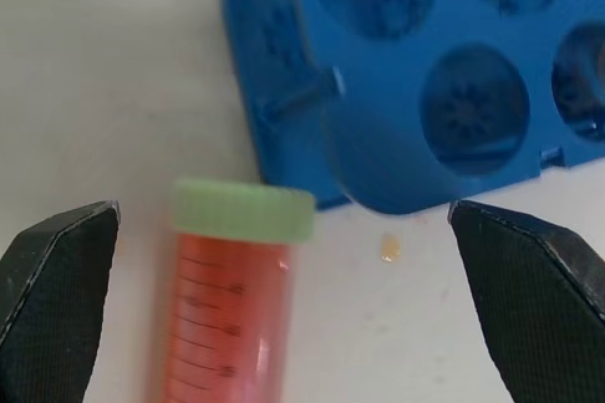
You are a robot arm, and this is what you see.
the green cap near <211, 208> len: 35 millimeters
